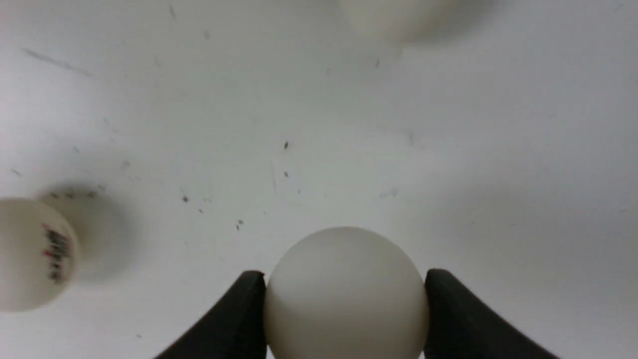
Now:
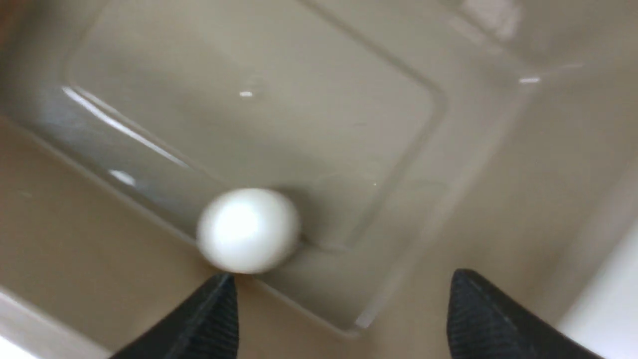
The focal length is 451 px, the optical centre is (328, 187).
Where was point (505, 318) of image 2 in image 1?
on the gripper
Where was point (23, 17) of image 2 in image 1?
out of view
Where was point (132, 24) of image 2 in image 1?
out of view
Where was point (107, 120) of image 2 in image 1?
out of view
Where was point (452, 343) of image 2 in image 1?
on the gripper
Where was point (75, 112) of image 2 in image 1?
out of view
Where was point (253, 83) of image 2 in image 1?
out of view
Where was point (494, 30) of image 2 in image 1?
out of view
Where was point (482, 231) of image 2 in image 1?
out of view
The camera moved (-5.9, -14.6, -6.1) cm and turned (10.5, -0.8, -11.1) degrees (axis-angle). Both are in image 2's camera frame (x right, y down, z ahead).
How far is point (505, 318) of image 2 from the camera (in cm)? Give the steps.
Match in image 1: it moves with the camera, so can't triangulate
Depth by eye ≈ 8.8 cm
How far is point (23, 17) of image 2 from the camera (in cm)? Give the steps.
Match in image 1: out of view, so can't triangulate
Depth by eye ≈ 22.8 cm
